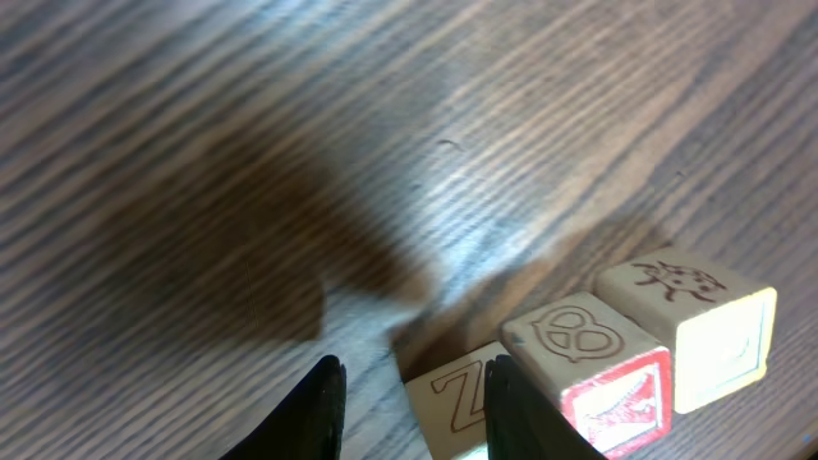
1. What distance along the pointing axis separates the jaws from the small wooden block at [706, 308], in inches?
0.4in.
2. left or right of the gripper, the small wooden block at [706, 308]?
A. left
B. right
B
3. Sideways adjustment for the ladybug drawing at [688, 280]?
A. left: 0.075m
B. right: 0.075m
B
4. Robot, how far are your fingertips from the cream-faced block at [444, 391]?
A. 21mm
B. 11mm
A
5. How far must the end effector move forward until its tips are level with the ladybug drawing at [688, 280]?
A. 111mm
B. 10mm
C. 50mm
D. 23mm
D
